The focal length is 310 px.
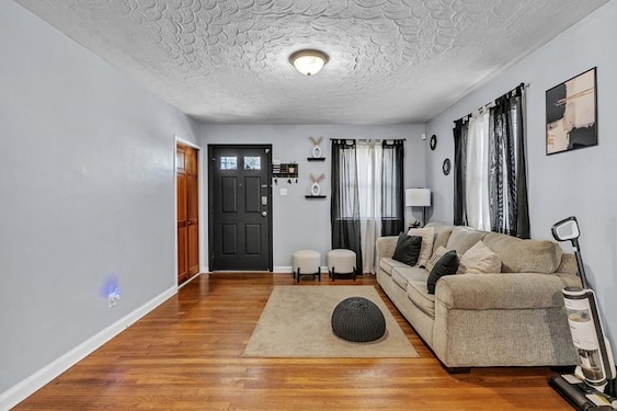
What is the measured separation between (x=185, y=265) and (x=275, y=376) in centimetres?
305

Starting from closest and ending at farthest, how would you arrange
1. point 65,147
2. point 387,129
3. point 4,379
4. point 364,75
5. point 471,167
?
1. point 4,379
2. point 65,147
3. point 364,75
4. point 471,167
5. point 387,129

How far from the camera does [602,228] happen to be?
80.7 inches

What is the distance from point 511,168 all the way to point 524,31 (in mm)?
1216

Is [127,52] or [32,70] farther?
[127,52]

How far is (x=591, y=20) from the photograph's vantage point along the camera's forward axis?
206 centimetres

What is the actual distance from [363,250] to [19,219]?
4.35m

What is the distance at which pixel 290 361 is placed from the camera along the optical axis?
2.47 m

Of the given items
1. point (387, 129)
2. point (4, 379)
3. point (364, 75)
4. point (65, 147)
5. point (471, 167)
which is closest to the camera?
point (4, 379)

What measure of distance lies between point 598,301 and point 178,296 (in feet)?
13.9

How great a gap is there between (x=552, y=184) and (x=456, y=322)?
4.52 ft

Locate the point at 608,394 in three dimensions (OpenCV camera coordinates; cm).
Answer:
(182, 114, 191)

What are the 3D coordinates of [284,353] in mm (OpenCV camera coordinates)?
(-199, 1212, 2576)

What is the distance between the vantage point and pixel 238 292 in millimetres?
4248

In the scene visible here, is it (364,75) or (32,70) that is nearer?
(32,70)

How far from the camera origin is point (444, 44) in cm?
244

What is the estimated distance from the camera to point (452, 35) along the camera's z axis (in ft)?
7.56

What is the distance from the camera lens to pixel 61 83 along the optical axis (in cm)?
229

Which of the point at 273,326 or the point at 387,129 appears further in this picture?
the point at 387,129

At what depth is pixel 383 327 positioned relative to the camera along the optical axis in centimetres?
280

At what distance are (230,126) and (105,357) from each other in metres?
3.75

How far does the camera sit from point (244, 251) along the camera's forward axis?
536 cm

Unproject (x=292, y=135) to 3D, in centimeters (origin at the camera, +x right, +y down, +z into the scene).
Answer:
(-28, -121, 526)
